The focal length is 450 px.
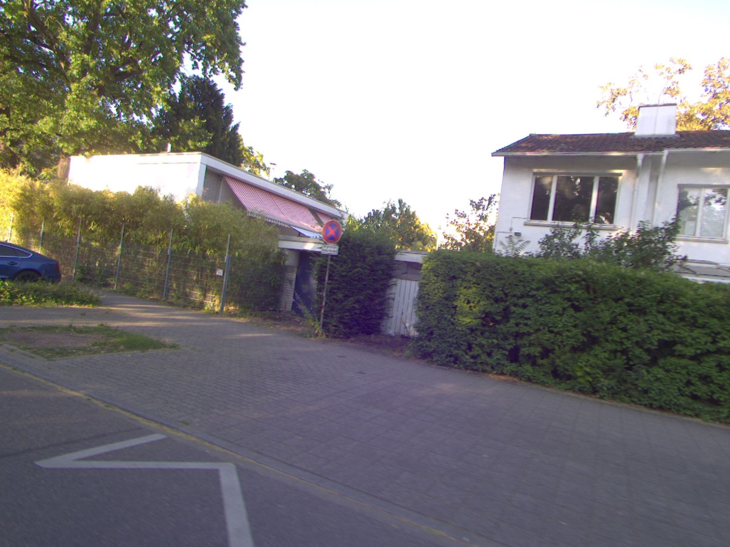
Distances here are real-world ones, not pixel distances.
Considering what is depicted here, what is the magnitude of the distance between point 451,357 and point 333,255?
13.1 ft

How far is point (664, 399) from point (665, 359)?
74 cm

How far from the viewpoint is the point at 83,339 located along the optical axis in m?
8.11

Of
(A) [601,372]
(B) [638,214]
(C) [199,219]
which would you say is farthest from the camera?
(C) [199,219]

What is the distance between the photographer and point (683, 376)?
740 centimetres

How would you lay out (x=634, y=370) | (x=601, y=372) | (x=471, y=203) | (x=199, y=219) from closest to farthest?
(x=601, y=372), (x=634, y=370), (x=199, y=219), (x=471, y=203)

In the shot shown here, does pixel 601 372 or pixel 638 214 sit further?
pixel 638 214

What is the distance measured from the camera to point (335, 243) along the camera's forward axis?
11.5 metres

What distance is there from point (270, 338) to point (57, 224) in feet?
41.8

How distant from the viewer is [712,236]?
39.7ft

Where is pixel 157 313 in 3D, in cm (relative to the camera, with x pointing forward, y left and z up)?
(1244, 558, -104)

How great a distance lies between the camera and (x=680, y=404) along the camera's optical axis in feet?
24.1

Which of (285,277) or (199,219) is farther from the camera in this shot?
(285,277)

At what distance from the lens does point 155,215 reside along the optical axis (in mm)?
15504

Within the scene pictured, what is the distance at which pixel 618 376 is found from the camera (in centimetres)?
795

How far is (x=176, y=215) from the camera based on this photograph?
1501 centimetres

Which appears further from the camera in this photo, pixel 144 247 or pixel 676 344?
pixel 144 247

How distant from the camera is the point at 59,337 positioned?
26.3ft

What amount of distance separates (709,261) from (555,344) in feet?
20.2

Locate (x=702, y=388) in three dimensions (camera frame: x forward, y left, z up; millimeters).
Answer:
(7273, -5729, -1868)

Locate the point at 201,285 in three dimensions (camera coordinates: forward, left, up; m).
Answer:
(14.28, 5.05, -0.37)

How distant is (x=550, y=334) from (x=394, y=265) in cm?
551

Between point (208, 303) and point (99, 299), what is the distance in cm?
297
